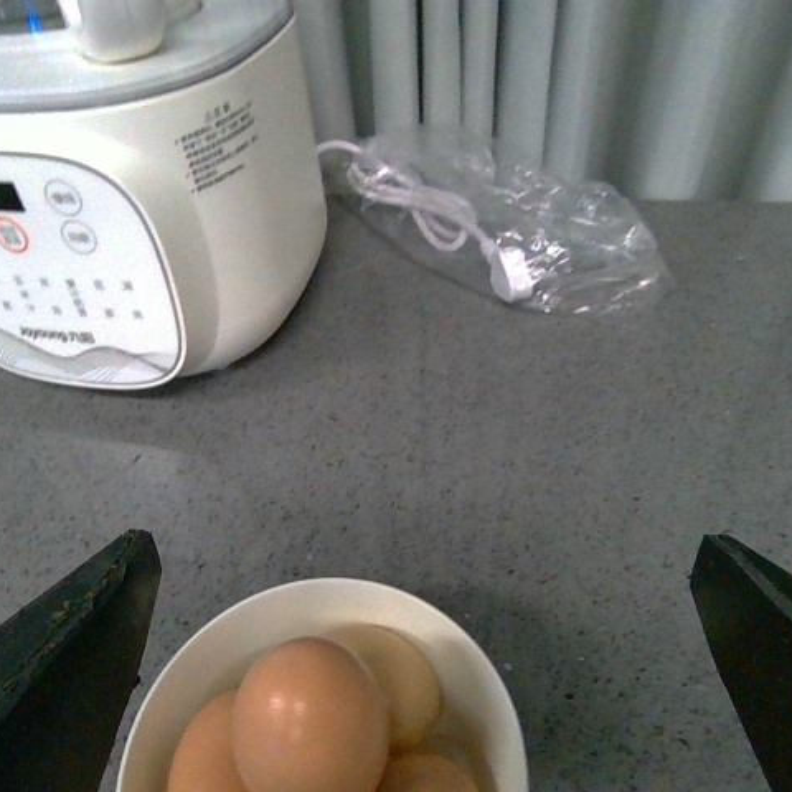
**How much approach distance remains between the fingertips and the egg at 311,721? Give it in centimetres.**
2.7

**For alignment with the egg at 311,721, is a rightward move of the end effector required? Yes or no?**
No.

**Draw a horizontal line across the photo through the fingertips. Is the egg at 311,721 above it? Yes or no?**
No.

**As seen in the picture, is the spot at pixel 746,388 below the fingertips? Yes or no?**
No.

